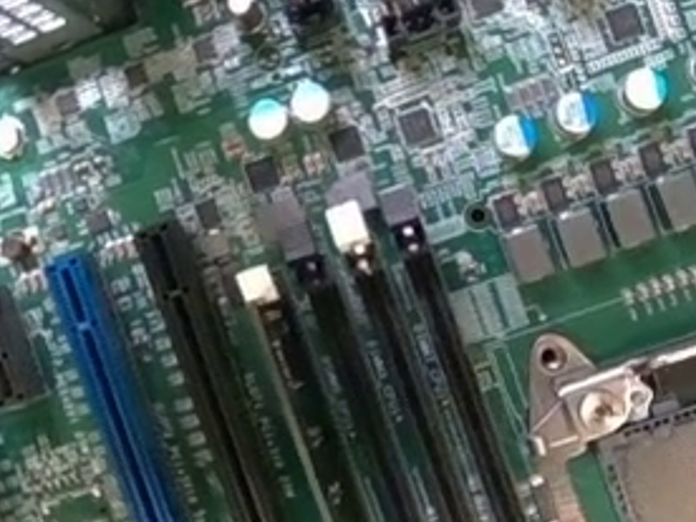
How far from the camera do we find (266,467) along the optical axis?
8.17 inches

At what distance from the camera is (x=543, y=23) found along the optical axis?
20.5 centimetres

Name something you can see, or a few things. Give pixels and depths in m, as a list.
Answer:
- green board (510, 172): 0.206 m
- motherboard (6, 172): 0.214 m

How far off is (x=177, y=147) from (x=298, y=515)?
0.08m

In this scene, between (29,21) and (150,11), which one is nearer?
(29,21)

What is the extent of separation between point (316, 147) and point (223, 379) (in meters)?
0.05

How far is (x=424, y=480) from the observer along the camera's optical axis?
205mm

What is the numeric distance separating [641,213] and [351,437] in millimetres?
73

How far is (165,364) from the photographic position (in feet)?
0.69

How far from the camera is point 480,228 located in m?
0.21

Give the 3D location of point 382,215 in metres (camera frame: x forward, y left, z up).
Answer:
(0.204, -0.007, 0.009)

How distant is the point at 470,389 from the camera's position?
0.20 m

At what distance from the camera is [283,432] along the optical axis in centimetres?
21.0

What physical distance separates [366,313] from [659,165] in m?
0.07

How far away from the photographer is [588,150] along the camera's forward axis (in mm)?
205

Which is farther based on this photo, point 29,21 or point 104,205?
point 104,205

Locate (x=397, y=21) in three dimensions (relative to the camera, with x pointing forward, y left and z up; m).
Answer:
(0.198, -0.010, 0.047)

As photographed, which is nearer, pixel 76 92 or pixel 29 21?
pixel 29 21
